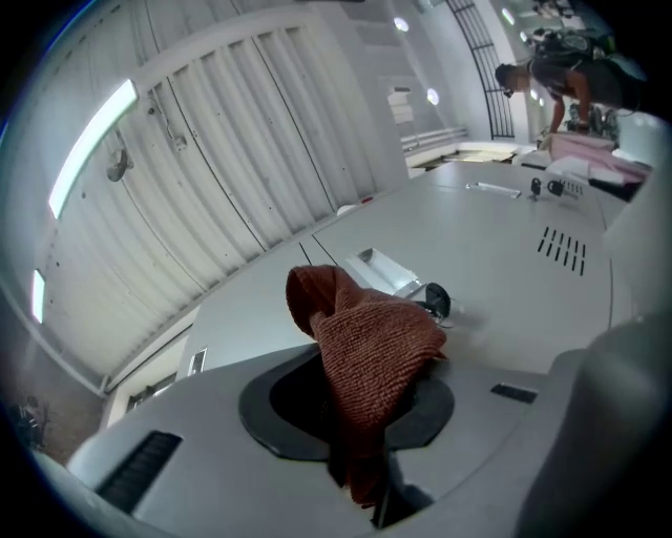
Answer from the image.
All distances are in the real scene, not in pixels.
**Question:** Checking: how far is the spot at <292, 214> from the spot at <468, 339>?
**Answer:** 54.4 inches

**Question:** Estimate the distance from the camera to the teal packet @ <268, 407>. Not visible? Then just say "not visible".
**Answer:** not visible

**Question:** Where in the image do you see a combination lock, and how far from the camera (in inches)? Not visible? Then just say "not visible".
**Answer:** not visible

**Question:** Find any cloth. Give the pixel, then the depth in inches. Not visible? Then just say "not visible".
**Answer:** <370, 358>, 2.8 inches

